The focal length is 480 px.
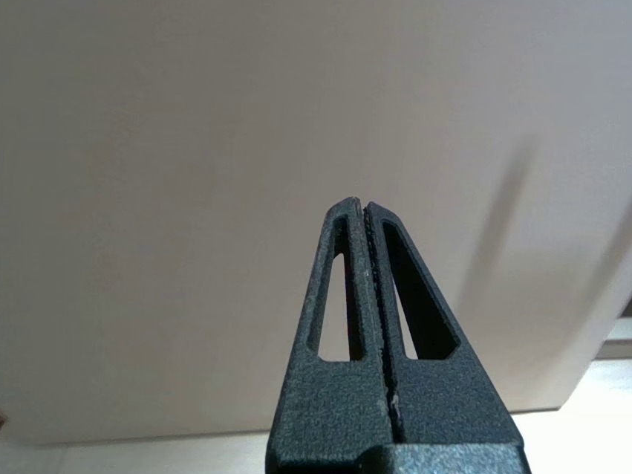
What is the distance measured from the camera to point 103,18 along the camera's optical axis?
1.259 feet

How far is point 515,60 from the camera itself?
429 millimetres

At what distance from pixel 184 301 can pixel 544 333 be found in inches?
19.97

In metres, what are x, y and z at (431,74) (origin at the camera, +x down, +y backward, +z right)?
(-0.146, -0.433, 0.104)

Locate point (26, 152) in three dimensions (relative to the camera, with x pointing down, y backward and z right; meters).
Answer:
(-0.080, -0.455, -0.275)

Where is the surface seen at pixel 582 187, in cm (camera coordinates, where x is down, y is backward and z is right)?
(-5.4, -52.7, 29.2)

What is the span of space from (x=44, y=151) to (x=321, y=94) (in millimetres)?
268

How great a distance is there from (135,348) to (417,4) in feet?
1.764

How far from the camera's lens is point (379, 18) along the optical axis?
398 mm

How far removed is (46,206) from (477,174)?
448mm

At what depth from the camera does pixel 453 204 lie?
53.0 cm

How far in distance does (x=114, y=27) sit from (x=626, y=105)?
47.4 centimetres

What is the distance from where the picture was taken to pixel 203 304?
0.605m

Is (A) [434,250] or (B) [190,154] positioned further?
(A) [434,250]

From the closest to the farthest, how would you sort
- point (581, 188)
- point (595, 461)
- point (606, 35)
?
point (606, 35), point (581, 188), point (595, 461)

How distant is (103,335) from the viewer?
63.1cm

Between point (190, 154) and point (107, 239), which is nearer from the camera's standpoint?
point (190, 154)

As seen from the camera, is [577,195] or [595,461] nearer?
[577,195]

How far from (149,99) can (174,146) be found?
5.0cm

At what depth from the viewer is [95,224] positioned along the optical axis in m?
0.514

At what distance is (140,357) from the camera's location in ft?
2.185

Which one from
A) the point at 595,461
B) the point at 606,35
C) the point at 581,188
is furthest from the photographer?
the point at 595,461

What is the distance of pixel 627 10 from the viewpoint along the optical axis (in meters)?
0.407
